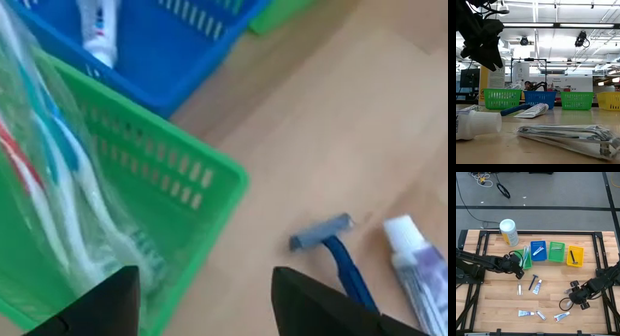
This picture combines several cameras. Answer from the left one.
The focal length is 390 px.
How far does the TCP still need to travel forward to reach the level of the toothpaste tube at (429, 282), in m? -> 0.097 m.
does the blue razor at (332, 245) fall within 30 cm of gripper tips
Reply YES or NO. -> YES
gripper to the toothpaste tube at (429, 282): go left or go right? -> Easy: right.
